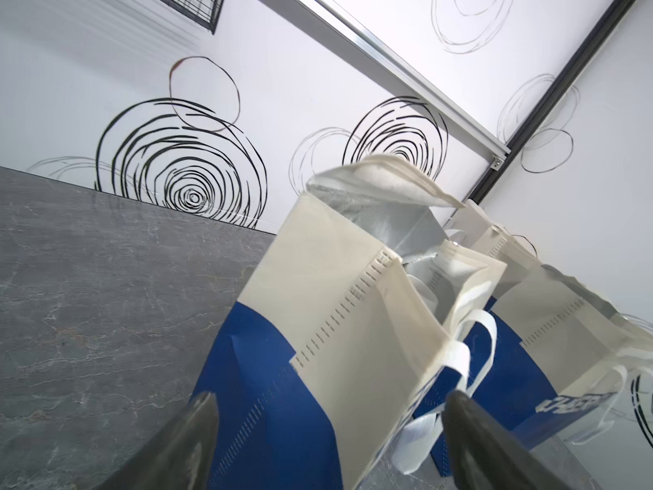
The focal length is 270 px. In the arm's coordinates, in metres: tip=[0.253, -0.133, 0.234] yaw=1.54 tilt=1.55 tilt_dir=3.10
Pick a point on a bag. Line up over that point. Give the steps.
Bag: at (334, 297)
Where the gripper would land: below the picture
Error right in the picture: about 0.000 m
Error up in the picture: about 0.050 m
Picture right, in the arm's axes = (cos(yaw), sin(yaw)) = (cos(1.54), sin(1.54)) = (0.031, 1.000)
Picture up, in the arm's axes = (-sin(yaw), cos(yaw)) = (-1.000, 0.031)
Move = error right * picture right + error up * picture up = 0.000 * (0.031, 1.000) + 0.050 * (-1.000, 0.031) = (-0.050, 0.002) m
New position = tip + move = (0.253, -0.133) + (-0.050, 0.002) = (0.203, -0.131) m
Distance to move = sqrt((-0.050)^2 + 0.002^2) = 0.050 m
Lined up before moving (within 0.02 m)? 0.050 >= 0.02, so no
